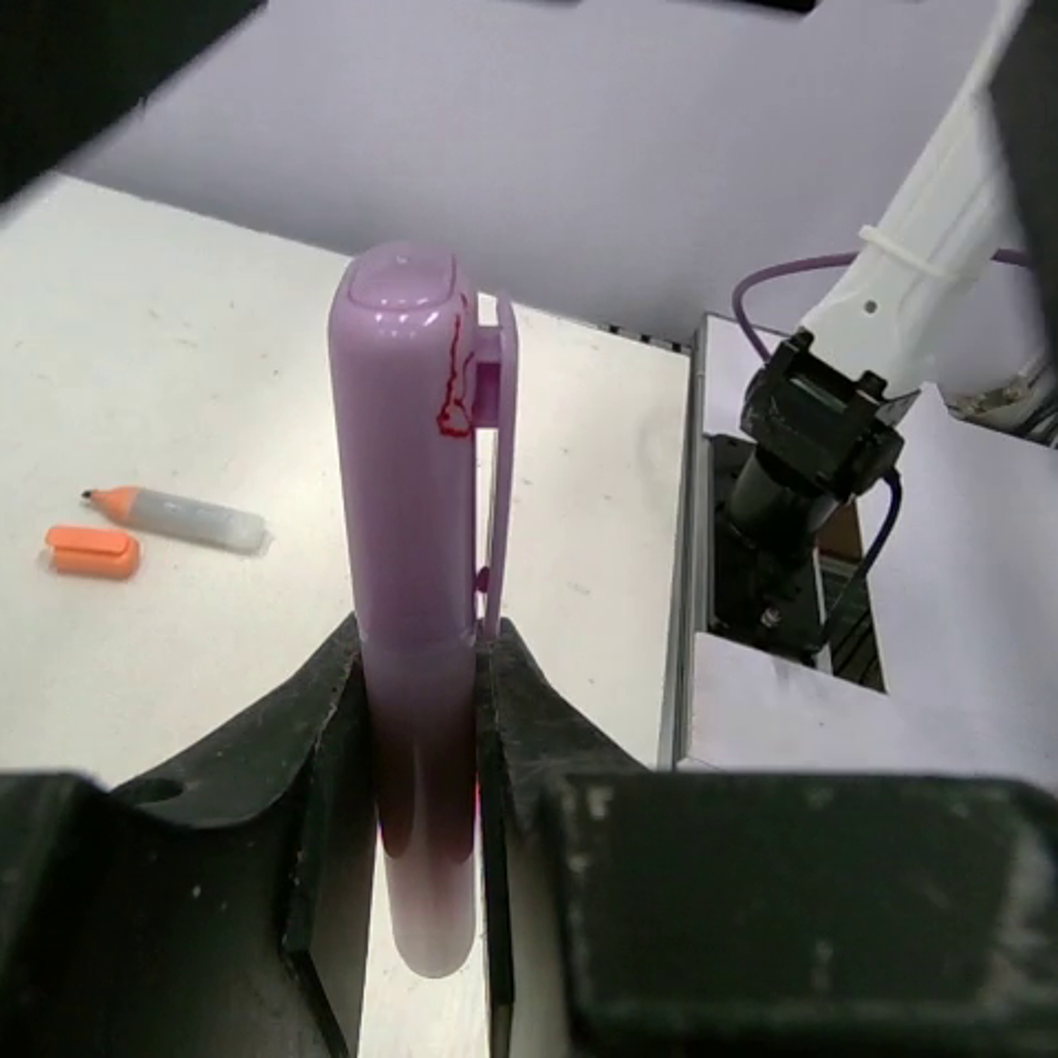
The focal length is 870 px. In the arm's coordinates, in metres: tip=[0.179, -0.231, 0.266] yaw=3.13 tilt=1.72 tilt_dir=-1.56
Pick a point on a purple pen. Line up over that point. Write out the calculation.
Purple pen: pixel (424, 375)
Going straight down, the gripper lands: below the picture
Gap right in the picture ≈ -0.011 m
Gap up in the picture ≈ -0.029 m (measured parallel to the ground, though from here the point appears above the landing spot)
Picture right, in the arm's axes = (cos(yaw), sin(yaw)) = (cos(3.13), sin(3.13)) = (-1.000, 0.012)
Picture up, in the arm's axes = (-sin(yaw), cos(yaw)) = (-0.012, -1.000)
Move = gap right × picture right + gap up × picture up = -0.011 × (-1.000, 0.012) + (-0.029) × (-0.012, -1.000) = (0.011, 0.029) m
New position = tip + move = (0.179, -0.231) + (0.011, 0.029) = (0.190, -0.202) m
Distance to move = √(0.011² + 0.029²) = 0.031 m
Lined up before moving (within 0.02 m)? 0.031 ≥ 0.02, so no
